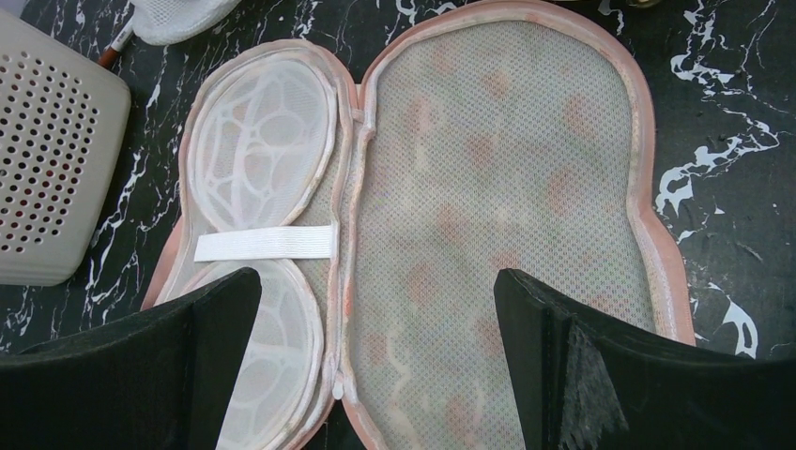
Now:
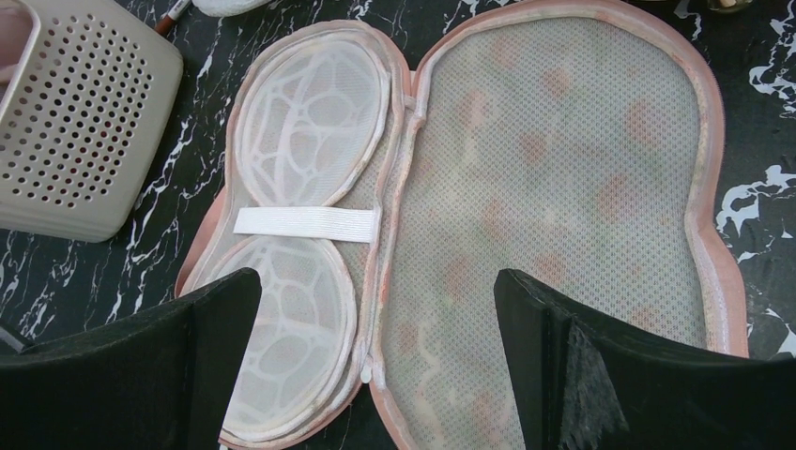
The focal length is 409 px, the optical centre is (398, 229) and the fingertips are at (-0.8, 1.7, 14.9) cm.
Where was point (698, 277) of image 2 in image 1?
[643, 260]
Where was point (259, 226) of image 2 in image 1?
[219, 252]
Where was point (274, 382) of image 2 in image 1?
[247, 410]
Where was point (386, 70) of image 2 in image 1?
[331, 86]
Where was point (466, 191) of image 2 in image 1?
[421, 197]
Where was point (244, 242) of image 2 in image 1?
[206, 270]
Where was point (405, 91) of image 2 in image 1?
[353, 104]
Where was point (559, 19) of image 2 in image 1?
[494, 23]
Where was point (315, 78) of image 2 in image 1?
[264, 99]
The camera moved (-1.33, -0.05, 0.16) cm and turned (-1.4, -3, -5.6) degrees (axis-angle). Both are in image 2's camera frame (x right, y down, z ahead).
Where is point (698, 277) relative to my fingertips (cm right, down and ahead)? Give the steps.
Same point in image 1: (643, 260)
Lens distortion: small
Corrected for the turn = (643, 260) rotated by (1.4, 3, 5.6) degrees = (669, 276)
Parallax in x = 669 - 698 = -29 px
Pixels from centre = 669 - 398 = 271 px
Depth = (focal length × move right - pixels from centre × move ahead) / parallax = (409 × (-1.33) - 271 × 0.16) / (-29) = (-543.97 - 43.36) / (-29) = -587.33 / (-29) = 20.3 cm
Right of the camera ≈ 15.2 cm
Down from the camera ≈ 2.4 cm
Offset = (right, down, depth) - fingertips = (15.2, 2.4, 20.3) - (-0.8, 1.7, 14.9) = (16.0, 0.7, 5.4) cm
Between the fingers? no
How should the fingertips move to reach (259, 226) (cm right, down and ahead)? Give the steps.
Same point in image 1: (219, 252)
Lens distortion: small
Corrected for the turn = (219, 252) rotated by (1.4, 3, 5.6) degrees = (243, 225)
Parallax in x = 243 - 259 = -16 px
Pixels from centre = 243 - 398 = -155 px
Depth = (focal length × move right - pixels from centre × move ahead) / parallax = (409 × (-1.33) - (-155) × 0.16) / (-16) = (-543.97 - (-24.8)) / (-16) = -519.17 / (-16) = 32.4 cm
Right of the camera = (x - centre x) × depth / focal length = (259 - 398) × 32.4 / 409 = -11.0 cm
Down from the camera = (y - centre y) × depth / focal length = (226 - 229) × 32.4 / 409 = -0.2 cm
Offset = (right, down, depth) - fingertips = (-11.0, -0.2, 32.4) - (-0.8, 1.7, 14.9) = (-10.2, -1.9, 17.5) cm
Between the fingers? no
